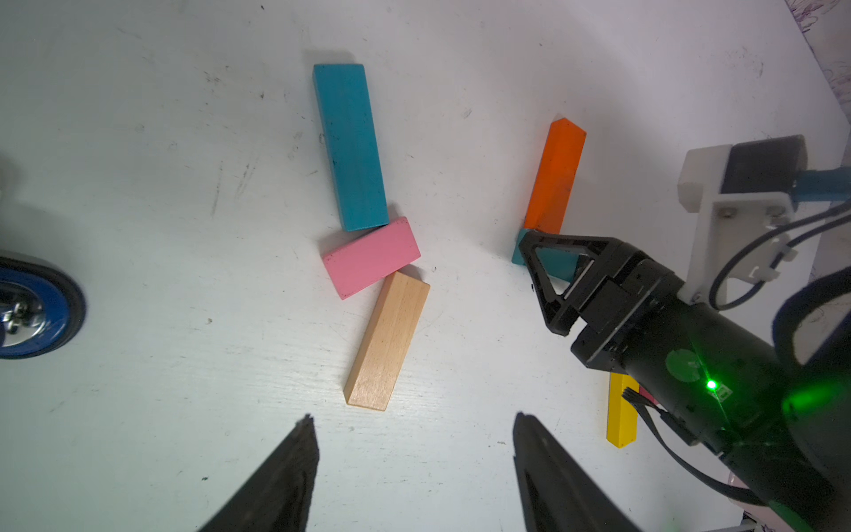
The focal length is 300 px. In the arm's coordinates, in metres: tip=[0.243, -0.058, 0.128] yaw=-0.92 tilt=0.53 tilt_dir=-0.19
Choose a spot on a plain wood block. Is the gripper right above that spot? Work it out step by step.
Plain wood block: at (386, 341)
Going straight down, the gripper lands at: (352, 320)
Offset right in the picture ≈ 0.020 m
Offset up in the picture ≈ -0.012 m
Picture right, in the arm's axes = (cos(yaw), sin(yaw)) = (cos(-0.92), sin(-0.92)) = (0.606, -0.796)
Picture up, in the arm's axes = (-sin(yaw), cos(yaw)) = (0.796, 0.606)
Move = offset right × picture right + offset up × picture up = 0.020 × (0.606, -0.796) + (-0.012) × (0.796, 0.606) = (0.003, -0.023) m
Target = tip + move = (0.243, -0.058) + (0.003, -0.023) = (0.246, -0.081) m
Distance to move = √(0.003² + (-0.023)²) = 0.023 m
Lined up (within 0.02 m)? 0.023 ≥ 0.02, so no
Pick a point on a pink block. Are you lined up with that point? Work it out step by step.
Pink block: at (370, 258)
Going straight down, the gripper lands at: (352, 320)
Offset right in the picture ≈ 0.009 m
Offset up in the picture ≈ 0.041 m
Picture right, in the arm's axes = (cos(yaw), sin(yaw)) = (cos(-0.92), sin(-0.92)) = (0.606, -0.796)
Picture up, in the arm's axes = (-sin(yaw), cos(yaw)) = (0.796, 0.606)
Move = offset right × picture right + offset up × picture up = 0.009 × (0.606, -0.796) + 0.041 × (0.796, 0.606) = (0.038, 0.018) m
Target = tip + move = (0.243, -0.058) + (0.038, 0.018) = (0.281, -0.040) m
Distance to move = √(0.038² + 0.018²) = 0.042 m
Lined up (within 0.02 m)? 0.042 ≥ 0.02, so no
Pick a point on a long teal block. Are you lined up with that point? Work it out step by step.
Long teal block: at (349, 147)
Going straight down, the gripper lands at: (352, 320)
Offset right in the picture ≈ 0.000 m
Offset up in the picture ≈ 0.103 m
Picture right, in the arm's axes = (cos(yaw), sin(yaw)) = (cos(-0.92), sin(-0.92)) = (0.606, -0.796)
Picture up, in the arm's axes = (-sin(yaw), cos(yaw)) = (0.796, 0.606)
Move = offset right × picture right + offset up × picture up = 0.000 × (0.606, -0.796) + 0.103 × (0.796, 0.606) = (0.082, 0.062) m
Target = tip + move = (0.243, -0.058) + (0.082, 0.062) = (0.325, 0.004) m
Distance to move = √(0.082² + 0.062²) = 0.103 m
Lined up (within 0.02 m)? 0.103 ≥ 0.02, so no
